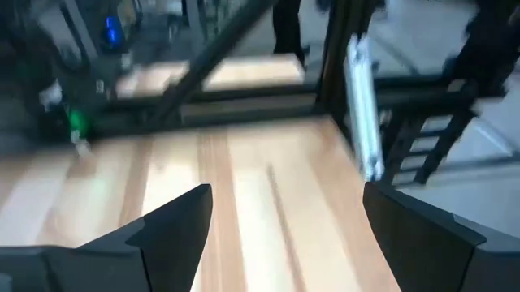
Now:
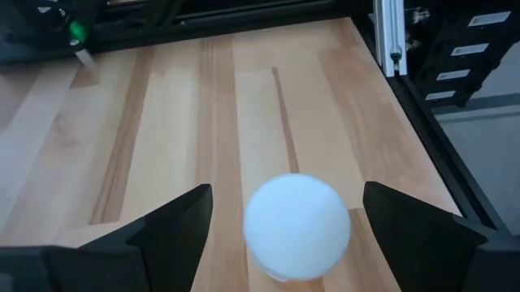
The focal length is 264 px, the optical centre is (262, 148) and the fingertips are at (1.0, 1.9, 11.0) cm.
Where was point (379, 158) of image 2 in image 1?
[370, 261]
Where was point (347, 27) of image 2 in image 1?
[328, 124]
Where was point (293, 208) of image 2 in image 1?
out of view
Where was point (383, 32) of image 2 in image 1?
[360, 139]
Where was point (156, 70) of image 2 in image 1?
[155, 163]
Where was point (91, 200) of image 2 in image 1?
out of view
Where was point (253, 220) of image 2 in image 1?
out of view
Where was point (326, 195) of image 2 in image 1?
out of view
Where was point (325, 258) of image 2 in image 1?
out of view
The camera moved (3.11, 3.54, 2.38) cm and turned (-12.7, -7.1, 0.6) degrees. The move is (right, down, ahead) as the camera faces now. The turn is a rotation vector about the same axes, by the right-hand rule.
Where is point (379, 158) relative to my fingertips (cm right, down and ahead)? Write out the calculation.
Same point in image 1: (370, 261)
Lens distortion: small
Without the rotation = (370, 261) rotated by (12.7, 7.1, -0.6) degrees = (402, 200)
Shift in y = 200 - 158 = 42 px
Pixels from centre = 200 - 148 = 52 px
Depth = (focal length * move down - pixels from centre * move ahead) / shift = (264 * 3.54 - 52 * 2.38) / 42 = (934.56 - 123.76) / 42 = 810.8 / 42 = 19.3 cm
Right of the camera = (x - centre x) * depth / focal length = (379 - 262) * 19.3 / 264 = 8.6 cm
Down from the camera = (y - centre y) * depth / focal length = (158 - 148) * 19.3 / 264 = 0.7 cm
From the fingertips = (right, down, depth) - fingertips = (8.6, 0.7, 19.3) - (1.0, 1.9, 11.0) = (7.6, -1.2, 8.3) cm
Between the fingers? no
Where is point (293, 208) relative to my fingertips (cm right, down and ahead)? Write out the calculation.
Same point in image 1: out of view, so can't triangulate
Depth by eye ≈ 11.0 cm
Right of the camera = (x - centre x) * depth / focal length = (293 - 262) * 11.0 / 264 = 1.3 cm
Down from the camera = (y - centre y) * depth / focal length = (208 - 148) * 11.0 / 264 = 2.5 cm
From the fingertips = (right, down, depth) - fingertips = (1.3, 2.5, 11.0) - (1.0, 1.9, 11.0) = (0.3, 0.6, 0.0) cm
Between the fingers? yes
